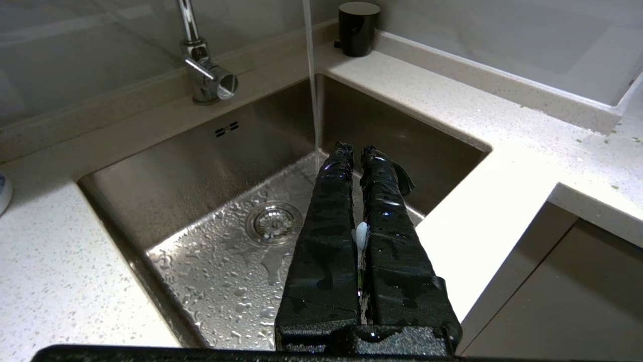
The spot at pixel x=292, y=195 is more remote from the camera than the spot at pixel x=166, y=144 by 19.6 cm.
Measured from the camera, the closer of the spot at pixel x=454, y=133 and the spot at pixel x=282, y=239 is the spot at pixel x=454, y=133.
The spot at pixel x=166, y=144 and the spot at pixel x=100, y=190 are 11.8 cm apart.
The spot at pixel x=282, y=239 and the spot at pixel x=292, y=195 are 11.9 cm apart.
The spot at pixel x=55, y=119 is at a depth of 49.5 cm.
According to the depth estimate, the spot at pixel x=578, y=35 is 51.8 cm from the camera.
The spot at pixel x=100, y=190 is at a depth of 49.5 cm.
